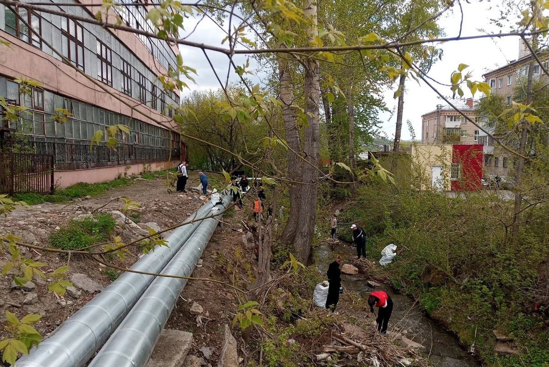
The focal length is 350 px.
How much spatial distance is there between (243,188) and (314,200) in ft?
16.6

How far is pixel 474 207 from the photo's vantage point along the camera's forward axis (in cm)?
956

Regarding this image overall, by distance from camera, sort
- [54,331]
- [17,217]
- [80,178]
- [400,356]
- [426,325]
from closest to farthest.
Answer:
[54,331], [400,356], [17,217], [426,325], [80,178]

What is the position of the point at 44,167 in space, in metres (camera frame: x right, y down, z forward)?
(-7.06, -0.49, 10.84)

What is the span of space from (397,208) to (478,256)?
16.0 ft

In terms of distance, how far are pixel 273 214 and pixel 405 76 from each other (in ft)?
11.8

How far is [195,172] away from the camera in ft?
96.8

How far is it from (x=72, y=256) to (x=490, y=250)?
9.09 metres

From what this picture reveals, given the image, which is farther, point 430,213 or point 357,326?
point 430,213

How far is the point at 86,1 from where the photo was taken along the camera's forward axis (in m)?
14.9

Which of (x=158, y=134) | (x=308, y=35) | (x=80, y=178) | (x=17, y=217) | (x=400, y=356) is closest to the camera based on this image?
(x=308, y=35)

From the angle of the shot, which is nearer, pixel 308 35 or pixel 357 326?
pixel 308 35

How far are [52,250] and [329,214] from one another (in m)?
16.1

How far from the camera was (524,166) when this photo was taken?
9008 millimetres

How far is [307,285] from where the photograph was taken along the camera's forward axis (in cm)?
837

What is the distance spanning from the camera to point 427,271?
10.2 metres

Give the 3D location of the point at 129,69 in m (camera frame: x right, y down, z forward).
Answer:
(-9.01, -7.09, 21.95)

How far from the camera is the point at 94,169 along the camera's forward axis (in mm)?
15758

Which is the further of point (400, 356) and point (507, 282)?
point (507, 282)

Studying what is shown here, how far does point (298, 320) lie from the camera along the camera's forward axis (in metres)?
5.98

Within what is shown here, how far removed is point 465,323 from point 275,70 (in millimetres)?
7511

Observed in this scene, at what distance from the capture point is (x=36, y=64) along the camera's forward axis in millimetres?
11914

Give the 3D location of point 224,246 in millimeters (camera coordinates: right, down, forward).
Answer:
(-1317, 1663, 9359)
